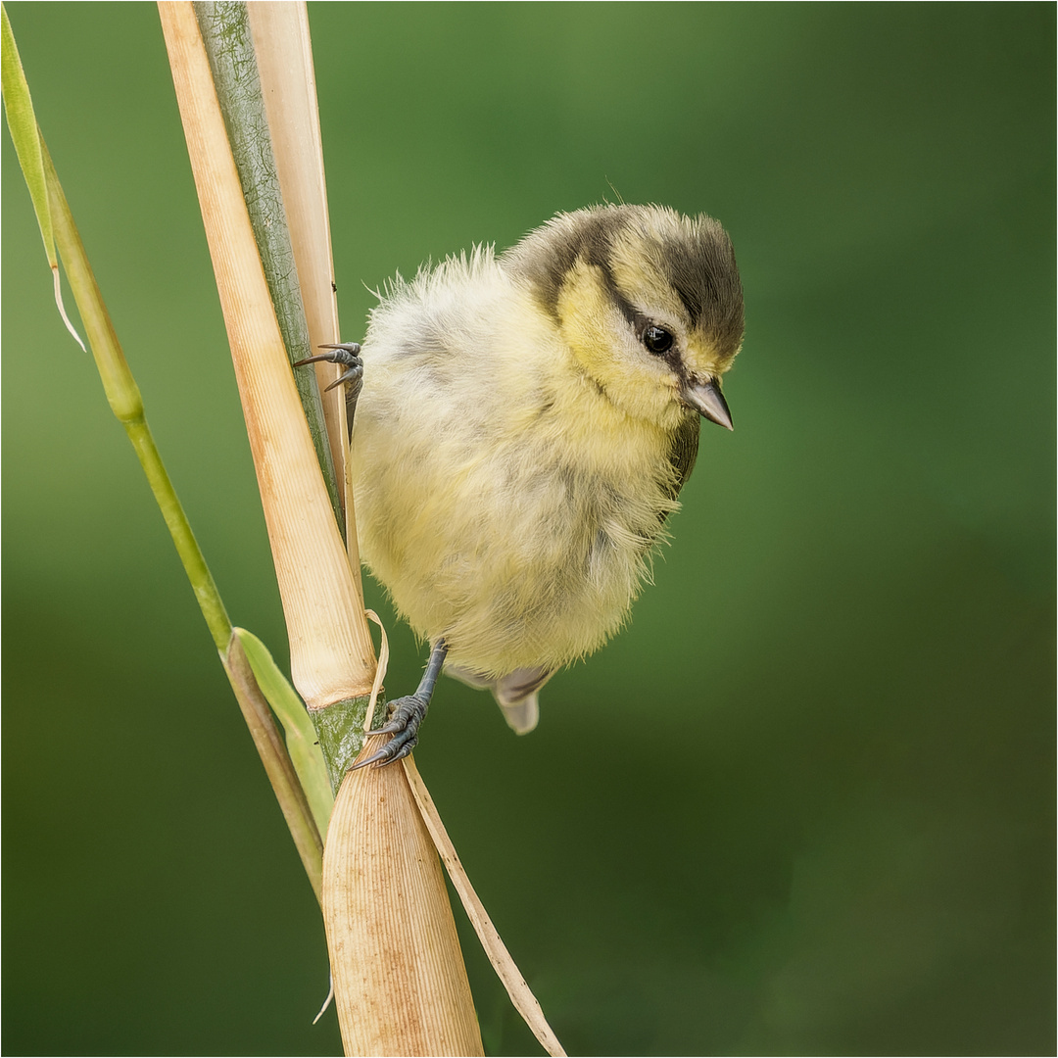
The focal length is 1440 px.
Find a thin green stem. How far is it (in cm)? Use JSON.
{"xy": [129, 405], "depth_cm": 15.6}
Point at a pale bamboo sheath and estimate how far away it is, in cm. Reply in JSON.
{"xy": [269, 405], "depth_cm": 15.8}
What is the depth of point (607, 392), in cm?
22.5
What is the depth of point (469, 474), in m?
0.221
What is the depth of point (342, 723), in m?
0.159
